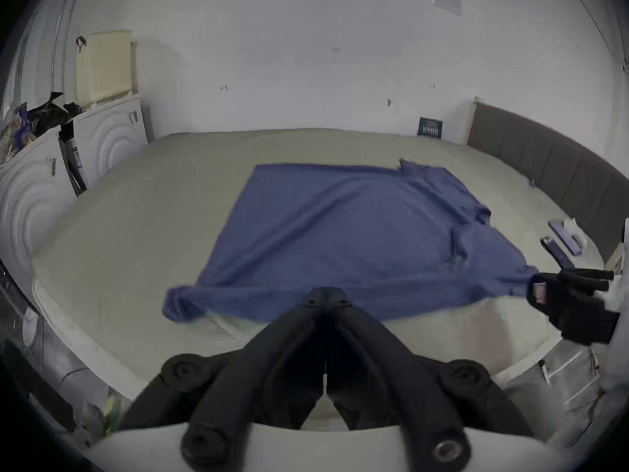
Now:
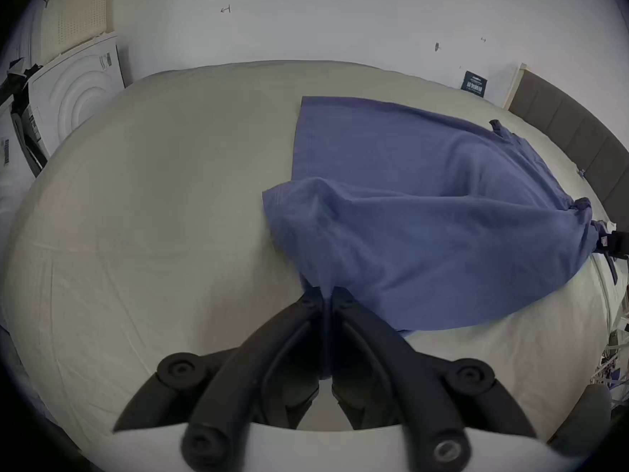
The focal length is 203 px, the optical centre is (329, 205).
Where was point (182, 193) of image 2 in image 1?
[191, 210]
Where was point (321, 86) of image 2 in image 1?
[278, 153]
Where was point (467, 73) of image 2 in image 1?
[421, 119]
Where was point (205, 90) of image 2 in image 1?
[207, 155]
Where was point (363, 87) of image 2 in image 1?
[309, 150]
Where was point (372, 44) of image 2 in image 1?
[334, 110]
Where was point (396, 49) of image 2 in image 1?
[353, 111]
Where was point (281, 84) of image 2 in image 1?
[254, 153]
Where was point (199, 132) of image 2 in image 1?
[201, 184]
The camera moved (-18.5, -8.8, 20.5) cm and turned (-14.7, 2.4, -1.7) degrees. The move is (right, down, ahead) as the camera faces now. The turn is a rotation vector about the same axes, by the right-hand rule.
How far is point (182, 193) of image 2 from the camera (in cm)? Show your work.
Match in image 1: (191, 210)
Lens distortion: too large to triangulate
Depth ≈ 17.5 cm
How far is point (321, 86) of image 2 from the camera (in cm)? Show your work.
Match in image 1: (278, 153)
Lens distortion: too large to triangulate
Depth ≈ 42.9 cm
